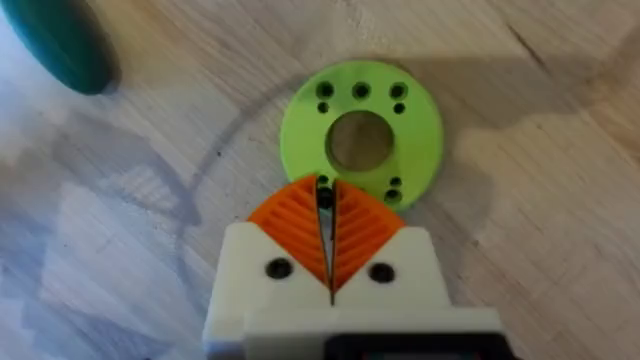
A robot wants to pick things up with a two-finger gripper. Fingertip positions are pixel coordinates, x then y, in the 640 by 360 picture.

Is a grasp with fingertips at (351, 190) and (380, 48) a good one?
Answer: Yes

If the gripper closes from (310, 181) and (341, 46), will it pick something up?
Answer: Yes

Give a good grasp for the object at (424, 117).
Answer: [[345, 193], [384, 44]]

